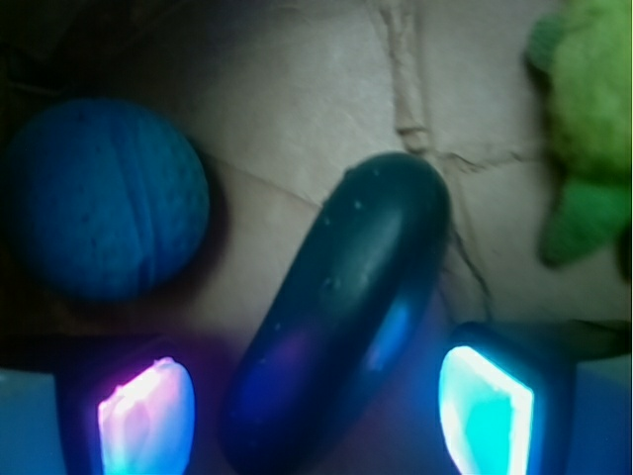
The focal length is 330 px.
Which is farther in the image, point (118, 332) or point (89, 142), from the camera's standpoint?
point (118, 332)

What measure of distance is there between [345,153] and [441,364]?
54 millimetres

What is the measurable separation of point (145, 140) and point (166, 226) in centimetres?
1.9

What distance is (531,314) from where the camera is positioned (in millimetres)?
69

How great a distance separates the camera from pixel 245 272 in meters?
0.084

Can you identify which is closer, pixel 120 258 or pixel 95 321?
pixel 120 258

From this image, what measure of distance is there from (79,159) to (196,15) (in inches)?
2.00

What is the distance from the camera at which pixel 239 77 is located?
8.2 cm

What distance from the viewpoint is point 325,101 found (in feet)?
0.253

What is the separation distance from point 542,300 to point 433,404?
0.111 ft

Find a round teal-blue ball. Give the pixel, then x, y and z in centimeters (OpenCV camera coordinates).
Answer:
(104, 198), at (-4.0, -0.9, 6.5)

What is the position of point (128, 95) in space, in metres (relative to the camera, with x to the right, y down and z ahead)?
(-0.049, -0.042, 0.089)

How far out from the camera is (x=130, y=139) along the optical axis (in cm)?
6.6

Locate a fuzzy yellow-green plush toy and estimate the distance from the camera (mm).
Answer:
(583,128), 53 mm

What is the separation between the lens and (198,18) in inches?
3.26

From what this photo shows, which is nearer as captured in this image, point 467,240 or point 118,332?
point 467,240

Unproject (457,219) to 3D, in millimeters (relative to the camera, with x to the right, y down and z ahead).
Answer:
(35, -5, 72)

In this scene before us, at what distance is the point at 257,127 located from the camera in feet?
0.267

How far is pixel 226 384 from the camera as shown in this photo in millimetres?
86
